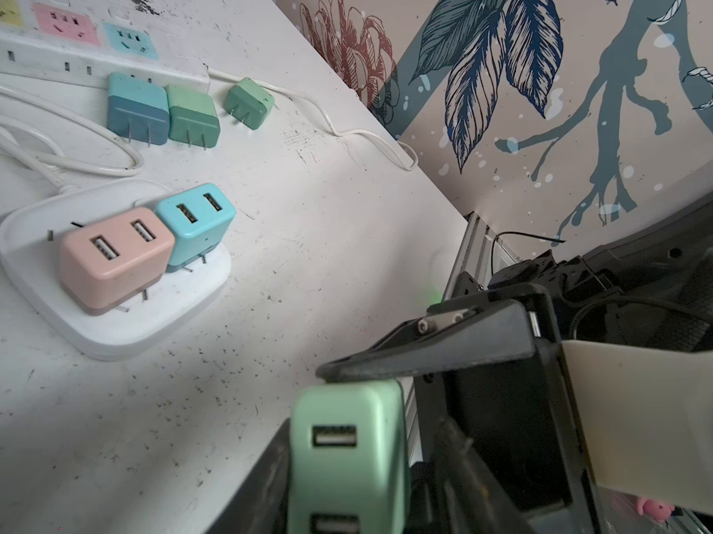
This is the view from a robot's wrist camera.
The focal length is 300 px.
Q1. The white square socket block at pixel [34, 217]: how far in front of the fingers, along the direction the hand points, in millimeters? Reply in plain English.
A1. Looking down the gripper's axis, the fingertips are behind the white square socket block at pixel [34, 217] by 101 millimeters.

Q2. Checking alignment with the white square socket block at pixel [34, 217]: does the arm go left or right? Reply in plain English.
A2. Measured against the claw, the white square socket block at pixel [34, 217] lies left.

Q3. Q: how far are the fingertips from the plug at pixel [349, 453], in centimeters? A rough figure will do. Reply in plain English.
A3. The Euclidean distance from the gripper fingertips to the plug at pixel [349, 453] is 2 centimeters.

